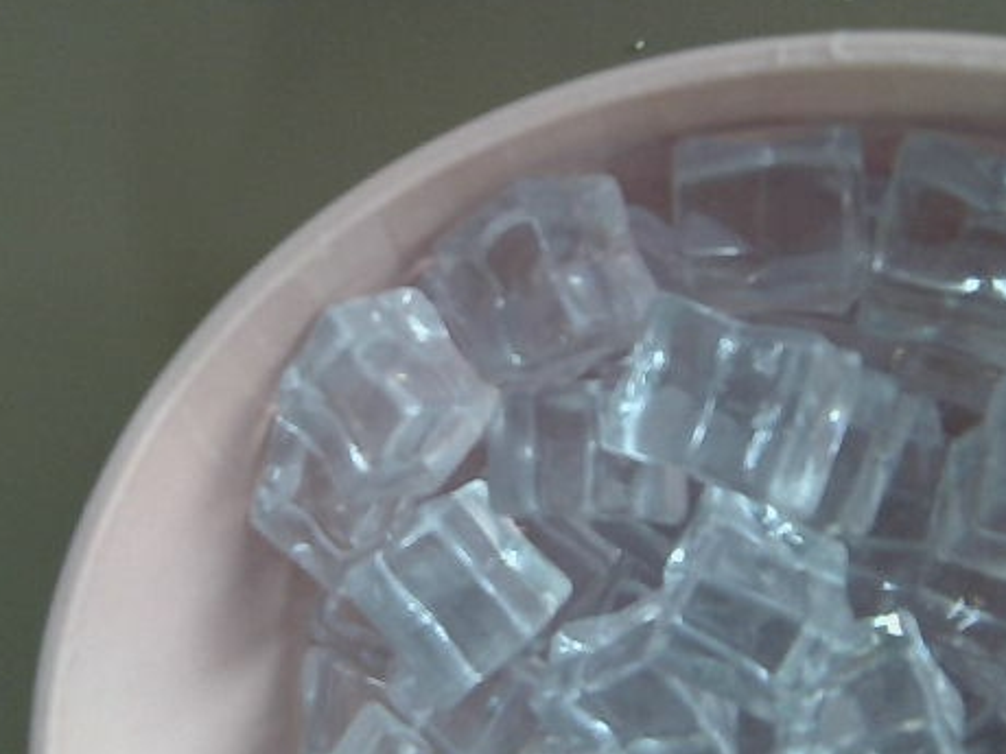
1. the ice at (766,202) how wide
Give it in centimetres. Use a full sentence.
The span of the ice at (766,202) from edge to edge is 2.4 cm.
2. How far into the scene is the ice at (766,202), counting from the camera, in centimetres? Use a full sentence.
Relative to the camera, the ice at (766,202) sits at a depth of 13.3 cm.
